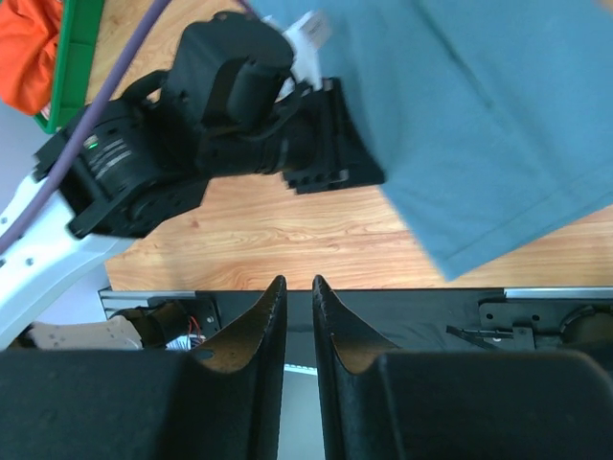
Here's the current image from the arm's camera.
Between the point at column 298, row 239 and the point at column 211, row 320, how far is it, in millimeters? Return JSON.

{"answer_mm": 252}

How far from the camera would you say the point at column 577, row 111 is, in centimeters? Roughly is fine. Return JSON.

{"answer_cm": 30}

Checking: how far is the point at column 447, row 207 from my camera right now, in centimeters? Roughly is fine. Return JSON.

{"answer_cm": 37}

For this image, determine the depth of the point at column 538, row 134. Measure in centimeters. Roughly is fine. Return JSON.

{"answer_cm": 32}

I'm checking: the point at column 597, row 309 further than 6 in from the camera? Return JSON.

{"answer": true}

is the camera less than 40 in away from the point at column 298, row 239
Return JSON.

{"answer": true}

